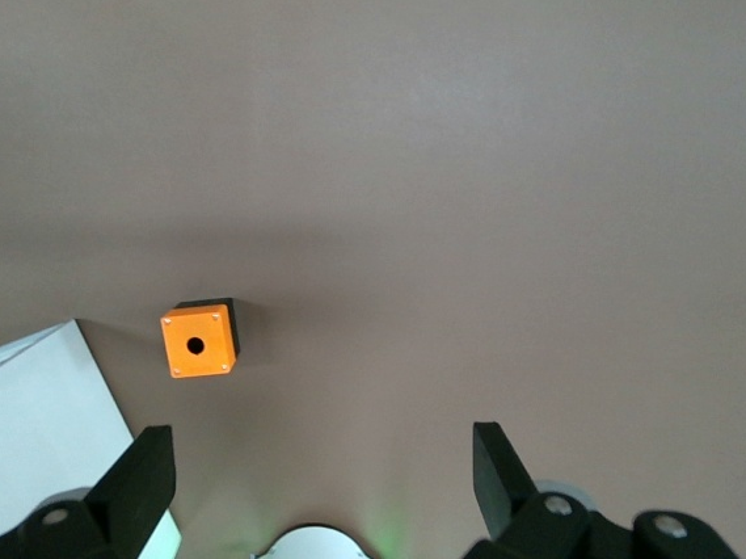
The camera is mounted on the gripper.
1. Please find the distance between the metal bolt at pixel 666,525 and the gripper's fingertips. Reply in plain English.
Distance from the fingertips to the metal bolt at pixel 666,525: 0.098 metres.
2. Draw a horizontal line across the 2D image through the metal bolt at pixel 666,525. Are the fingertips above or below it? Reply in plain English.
The fingertips appear above the metal bolt at pixel 666,525 in the 2D image.
